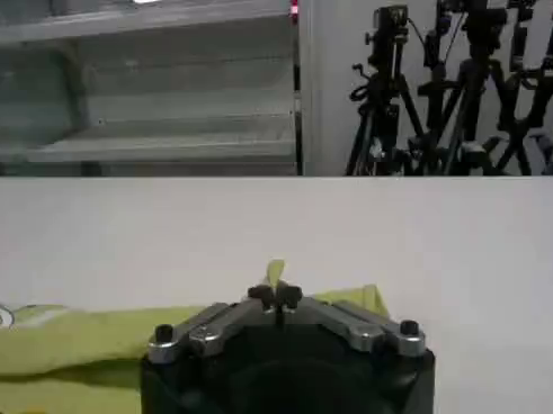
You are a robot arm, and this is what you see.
i need the depth for pixel column 511, row 196
I need it in cm. Round it.
49
Tell me the distance from the camera to pixel column 85, row 174. I need it in cm. Round it.
153
How far away from the viewer does pixel column 422, row 146 sit? I need it in cm. Round it.
114
How far is pixel column 422, row 146 from pixel column 338, row 172? I need it in cm. Round it.
47
